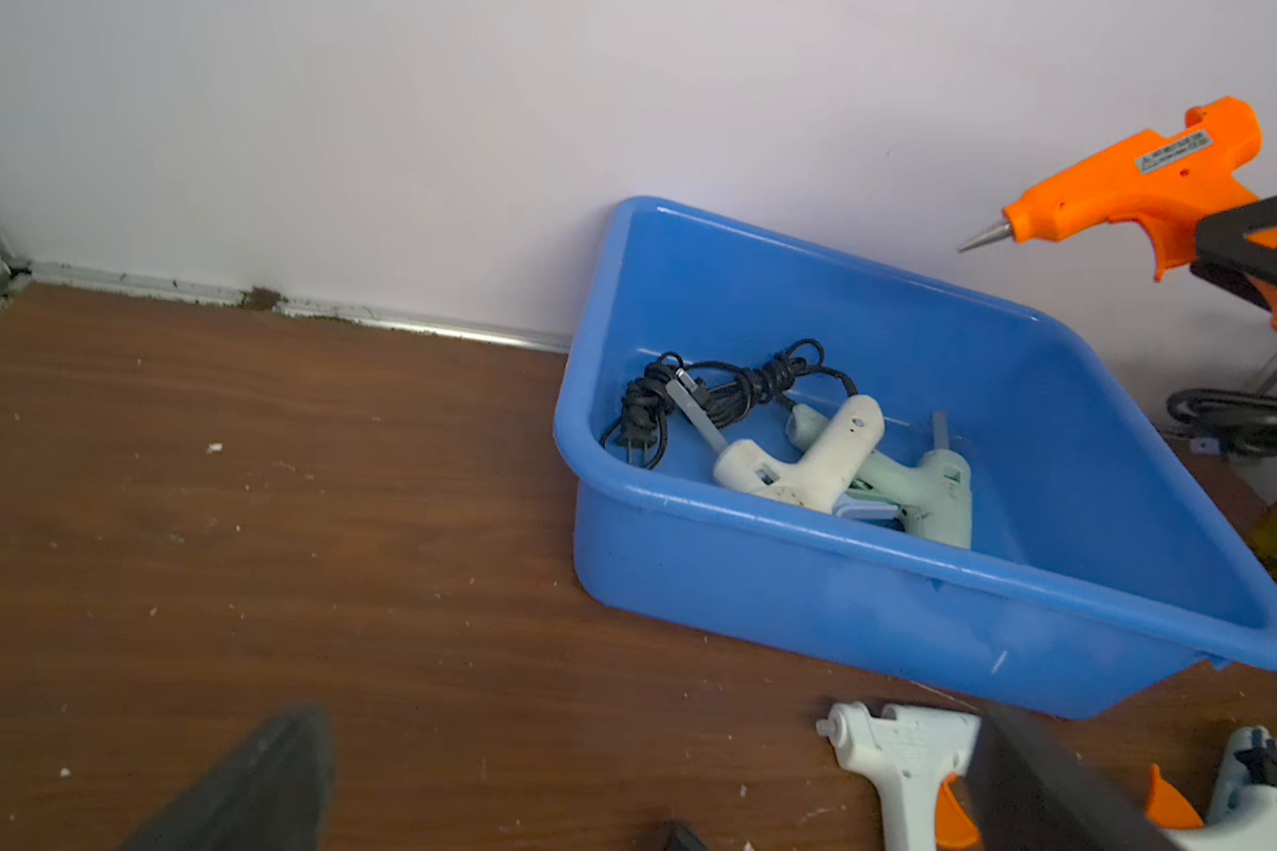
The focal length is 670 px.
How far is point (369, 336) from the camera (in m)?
0.520
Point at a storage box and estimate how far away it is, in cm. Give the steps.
Pixel: (718, 573)
Endpoints: (562, 383), (1260, 566)
Size in the image = √((1260 - 562)² + (566 - 383)²) = 722 px
True size ≈ 38.7 cm
Distance = focal length × true size / size in the image = 670 × 38.7 / 722 = 35.9 cm
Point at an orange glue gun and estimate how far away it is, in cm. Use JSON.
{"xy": [1159, 180], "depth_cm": 30.9}
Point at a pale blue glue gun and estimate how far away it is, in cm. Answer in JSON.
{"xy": [931, 485], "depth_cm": 48.1}
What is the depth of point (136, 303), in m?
0.487
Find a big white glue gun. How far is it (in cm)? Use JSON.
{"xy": [911, 748], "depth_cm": 34.8}
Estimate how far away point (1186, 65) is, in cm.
51.0
